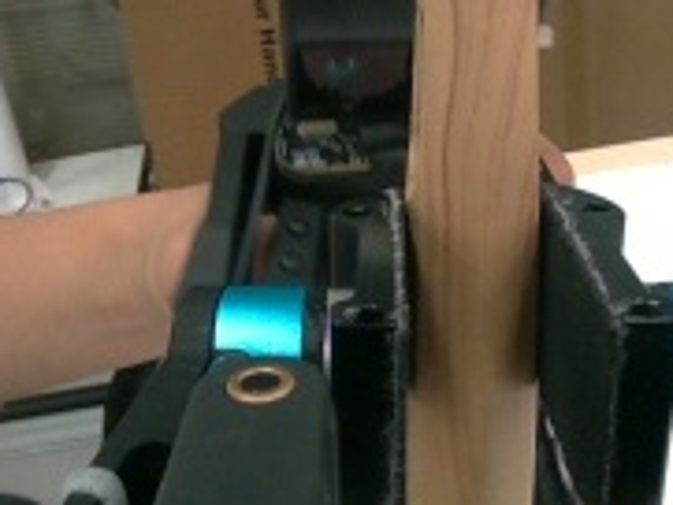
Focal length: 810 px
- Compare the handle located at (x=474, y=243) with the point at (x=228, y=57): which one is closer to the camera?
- Comparing the handle located at (x=474, y=243) with the point at (x=228, y=57), the nearer to the camera is the handle located at (x=474, y=243).
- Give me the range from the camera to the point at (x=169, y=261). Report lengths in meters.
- The point at (x=169, y=261) lies at roughly 0.282 m from the camera.
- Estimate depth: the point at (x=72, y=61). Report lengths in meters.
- The z-distance from the camera to the point at (x=72, y=61) is 2.446 m.
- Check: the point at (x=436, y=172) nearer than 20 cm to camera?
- yes
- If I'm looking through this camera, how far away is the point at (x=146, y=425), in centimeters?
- The point at (x=146, y=425) is at a depth of 7.8 cm.
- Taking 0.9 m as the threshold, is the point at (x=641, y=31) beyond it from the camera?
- yes
